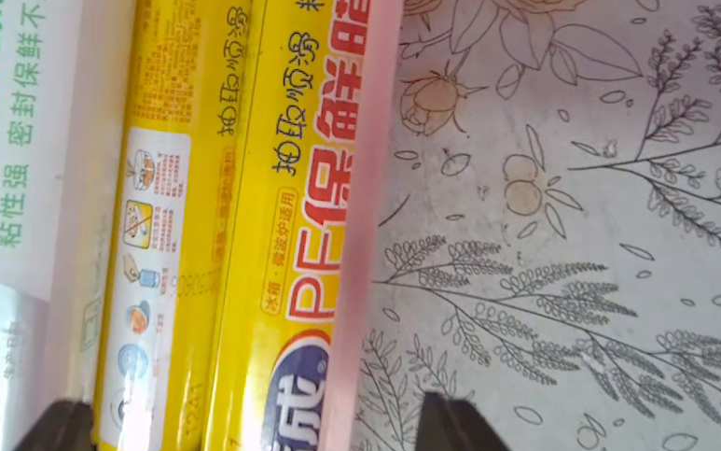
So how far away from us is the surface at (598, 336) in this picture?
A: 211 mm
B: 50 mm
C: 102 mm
A
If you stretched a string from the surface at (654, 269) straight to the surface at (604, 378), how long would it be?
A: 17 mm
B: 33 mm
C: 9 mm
B
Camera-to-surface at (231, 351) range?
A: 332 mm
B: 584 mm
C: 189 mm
C
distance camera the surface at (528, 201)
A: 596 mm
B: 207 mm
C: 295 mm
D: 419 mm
B
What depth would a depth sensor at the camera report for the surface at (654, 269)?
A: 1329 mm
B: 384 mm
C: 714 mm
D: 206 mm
D
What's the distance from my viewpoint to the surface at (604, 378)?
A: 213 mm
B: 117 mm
A
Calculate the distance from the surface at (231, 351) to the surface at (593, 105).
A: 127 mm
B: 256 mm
A
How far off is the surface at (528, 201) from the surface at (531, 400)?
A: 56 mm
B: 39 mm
A
